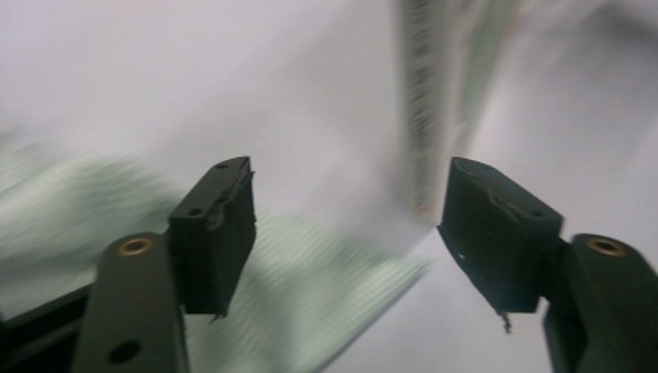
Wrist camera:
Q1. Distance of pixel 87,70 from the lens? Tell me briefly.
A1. I'd say 19.8 cm.

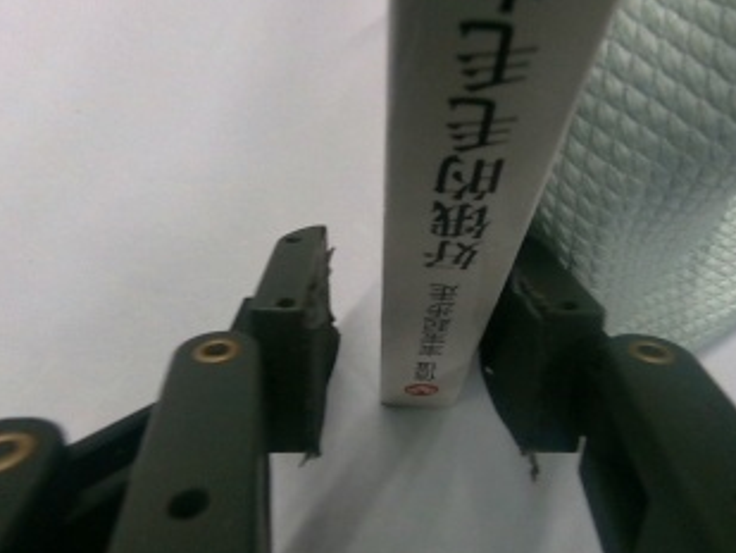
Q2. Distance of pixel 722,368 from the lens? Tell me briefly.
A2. I'd say 11.3 cm.

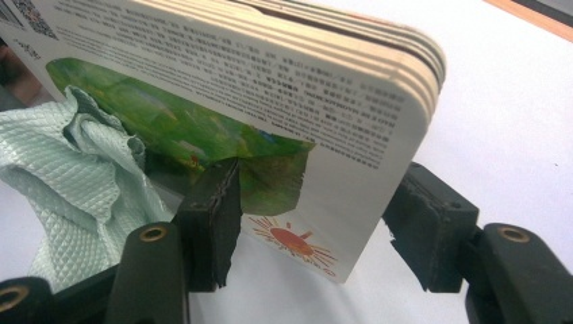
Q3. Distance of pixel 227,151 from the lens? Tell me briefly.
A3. I'd say 9.3 cm.

